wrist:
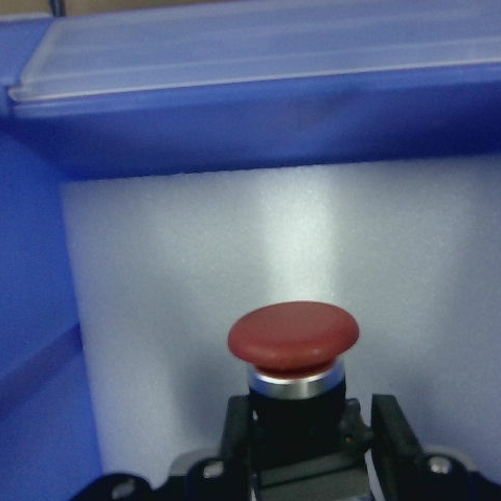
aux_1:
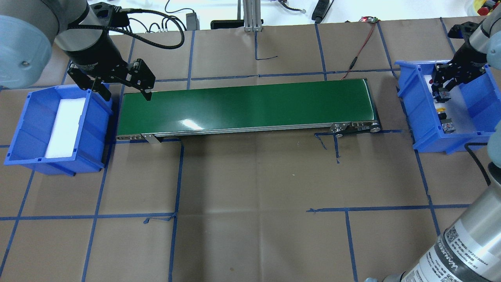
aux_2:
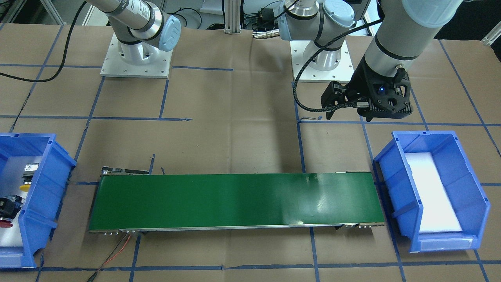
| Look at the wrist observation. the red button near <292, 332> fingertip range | 0.036 m. |
